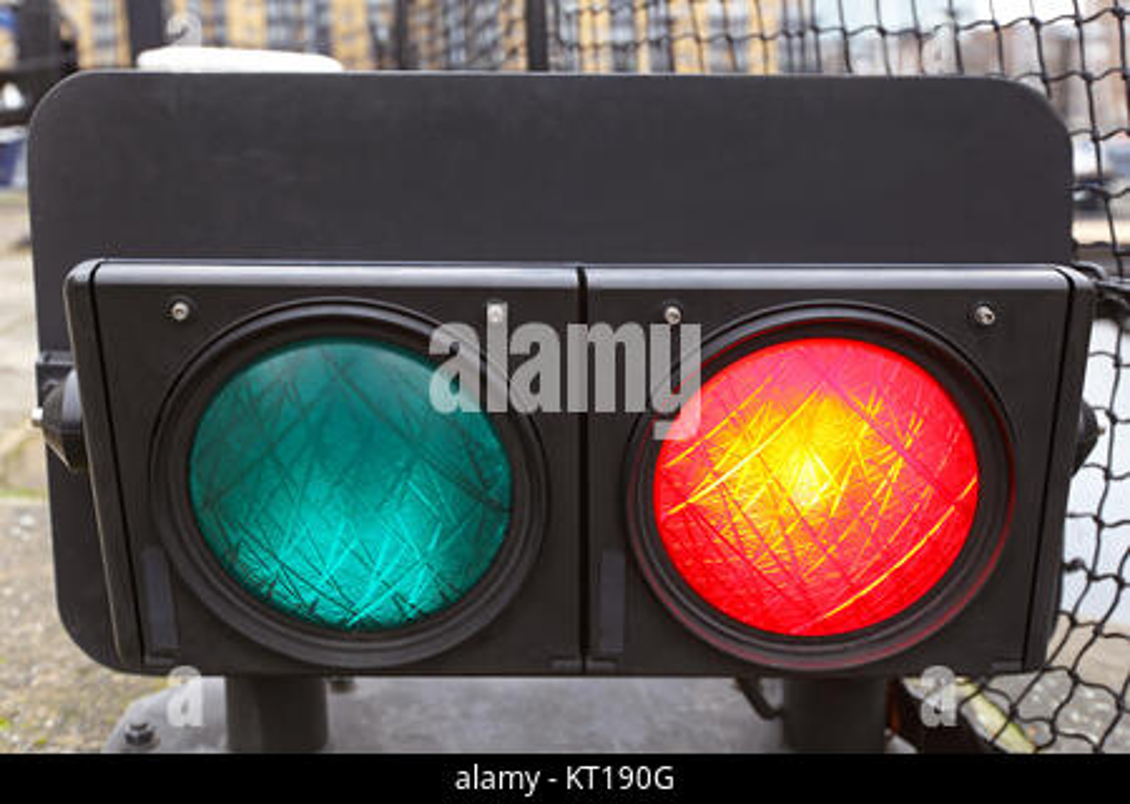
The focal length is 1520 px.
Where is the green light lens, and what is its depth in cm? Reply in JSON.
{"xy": [347, 486], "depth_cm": 91.1}
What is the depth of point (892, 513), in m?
0.920
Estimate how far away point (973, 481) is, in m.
0.924
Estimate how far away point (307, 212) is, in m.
0.997
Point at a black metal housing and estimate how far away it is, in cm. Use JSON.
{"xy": [543, 224], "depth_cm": 100.4}
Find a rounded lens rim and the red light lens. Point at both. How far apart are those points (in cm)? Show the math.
Rounded lens rim: at (292, 626), depth: about 95.6 cm
Red light lens: at (817, 488), depth: about 91.1 cm
Offset in the image plane: about 33.5 cm
Depth offset = 95.6 - 91.1 = 4.5 cm
Distance = sqrt(offset in the image plane^2 + depth offset^2) = sqrt(33.5^2 + 4.5^2) = 33.8 cm
